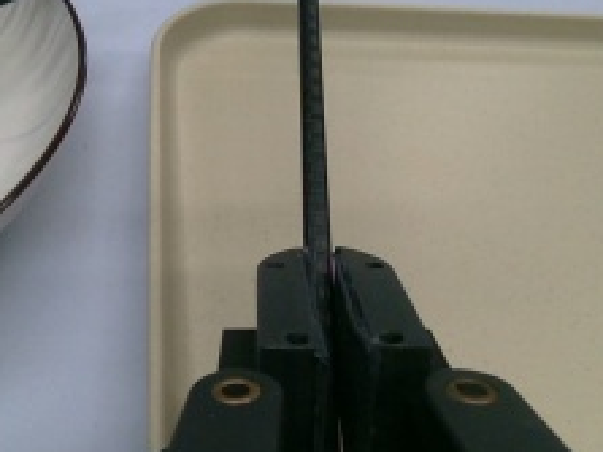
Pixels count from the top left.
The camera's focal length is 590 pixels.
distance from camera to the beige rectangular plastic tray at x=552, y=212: 18.7 centimetres
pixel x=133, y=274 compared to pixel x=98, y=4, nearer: Pixel x=133, y=274
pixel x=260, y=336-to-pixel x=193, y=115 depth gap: 11.2 centimetres
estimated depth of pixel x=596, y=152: 21.1 centimetres
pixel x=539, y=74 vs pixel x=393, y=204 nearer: Pixel x=393, y=204
